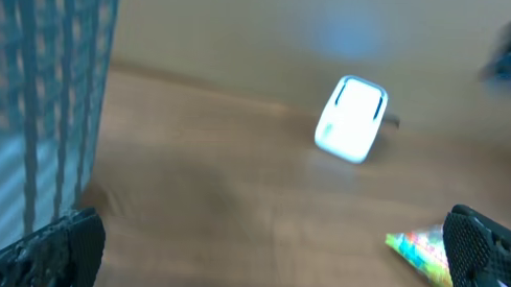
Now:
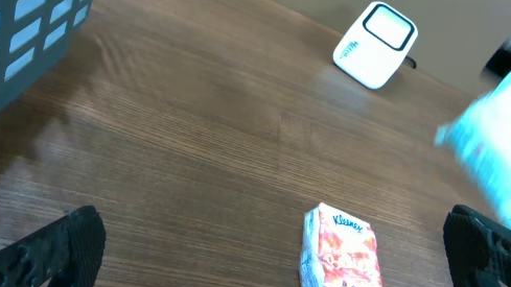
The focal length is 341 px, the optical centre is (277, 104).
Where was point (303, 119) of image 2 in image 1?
[293, 213]
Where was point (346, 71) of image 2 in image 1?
[329, 151]
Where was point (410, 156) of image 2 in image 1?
[402, 222]
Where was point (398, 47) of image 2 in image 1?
[373, 115]
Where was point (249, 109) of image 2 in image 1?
[241, 216]
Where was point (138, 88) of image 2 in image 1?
[140, 223]
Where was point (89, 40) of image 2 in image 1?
[96, 187]
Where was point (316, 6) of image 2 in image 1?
[293, 94]
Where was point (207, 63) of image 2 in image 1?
[199, 180]
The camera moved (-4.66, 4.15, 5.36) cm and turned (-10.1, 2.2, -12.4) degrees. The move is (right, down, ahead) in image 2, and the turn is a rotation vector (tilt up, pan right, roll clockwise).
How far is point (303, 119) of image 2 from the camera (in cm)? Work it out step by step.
Same point in image 1: (293, 213)
Lens distortion: small
Without the rotation = (293, 213) rotated by (10.1, -2.2, 12.4) degrees = (263, 150)
Disparity in x = 263 - 303 = -40 px
Pixels from centre = 263 - 277 = -14 px
Depth = (focal length * move right - pixels from centre * move ahead) / disparity = (341 * (-4.66) - (-14) * 5.36) / (-40) = (-1589.06 - (-75.04)) / (-40) = -1514.02 / (-40) = 37.9 cm
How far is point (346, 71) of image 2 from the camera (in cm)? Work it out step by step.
Same point in image 1: (329, 151)
Lens distortion: small
Without the rotation = (329, 151) rotated by (10.1, -2.2, 12.4) degrees = (311, 99)
Disparity in x = 311 - 346 = -35 px
Pixels from centre = 311 - 277 = 34 px
Depth = (focal length * move right - pixels from centre * move ahead) / disparity = (341 * (-4.66) - 34 * 5.36) / (-35) = (-1589.06 - 182.24) / (-35) = -1771.3 / (-35) = 50.6 cm
